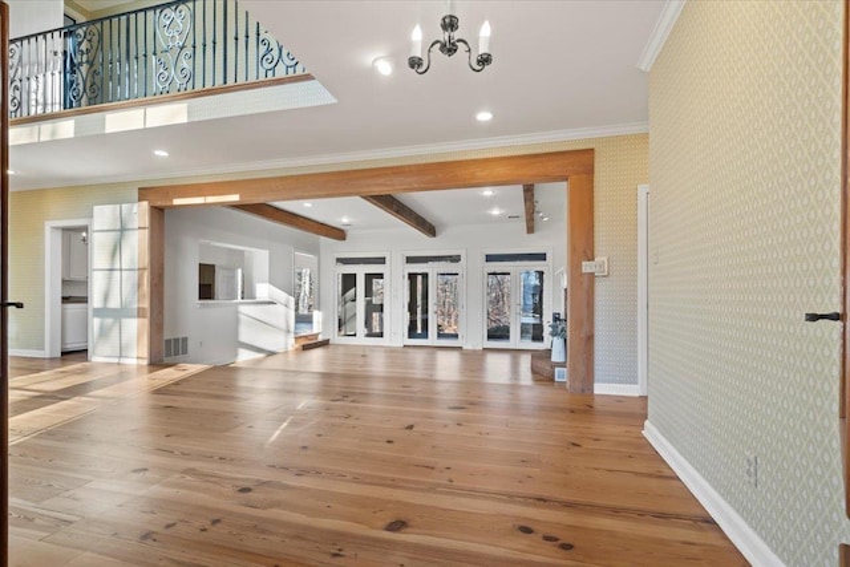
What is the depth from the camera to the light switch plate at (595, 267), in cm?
398.2
